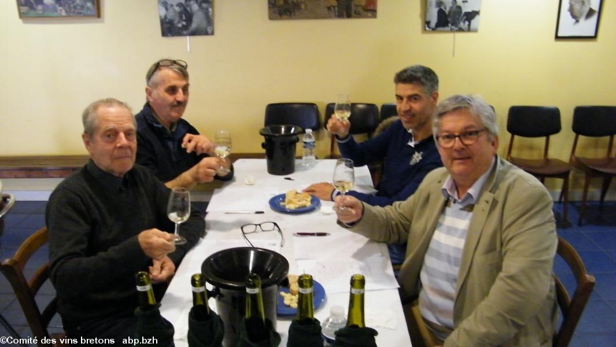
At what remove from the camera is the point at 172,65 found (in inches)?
95.8

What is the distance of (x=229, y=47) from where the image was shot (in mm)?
4168

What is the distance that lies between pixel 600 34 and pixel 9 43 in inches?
216

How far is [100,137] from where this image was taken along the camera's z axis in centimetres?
162

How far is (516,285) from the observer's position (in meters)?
1.29

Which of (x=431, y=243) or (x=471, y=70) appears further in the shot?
(x=471, y=70)

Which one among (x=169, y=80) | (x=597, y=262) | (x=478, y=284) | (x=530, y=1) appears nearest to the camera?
(x=478, y=284)

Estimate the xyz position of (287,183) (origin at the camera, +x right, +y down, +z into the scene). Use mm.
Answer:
(-118, 55, 2574)

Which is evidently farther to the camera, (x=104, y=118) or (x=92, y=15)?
(x=92, y=15)

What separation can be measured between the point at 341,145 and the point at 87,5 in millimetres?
2911

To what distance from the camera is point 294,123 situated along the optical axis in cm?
417

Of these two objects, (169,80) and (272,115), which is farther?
(272,115)

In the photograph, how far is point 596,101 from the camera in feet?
13.7

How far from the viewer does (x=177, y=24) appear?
4.08 metres

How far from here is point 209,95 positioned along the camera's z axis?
4324mm

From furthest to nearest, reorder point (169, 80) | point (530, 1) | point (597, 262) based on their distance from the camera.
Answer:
point (530, 1), point (597, 262), point (169, 80)

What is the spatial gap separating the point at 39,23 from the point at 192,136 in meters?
2.77

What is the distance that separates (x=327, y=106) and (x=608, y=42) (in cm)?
261

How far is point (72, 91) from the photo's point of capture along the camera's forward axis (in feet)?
14.2

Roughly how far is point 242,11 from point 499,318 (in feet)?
11.7

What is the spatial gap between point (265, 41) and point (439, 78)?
1665 mm

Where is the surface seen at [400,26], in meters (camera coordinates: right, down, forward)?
(0.84, -1.34, 4.04)

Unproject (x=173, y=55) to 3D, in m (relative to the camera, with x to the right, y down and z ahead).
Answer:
(-1.27, -1.12, 4.20)
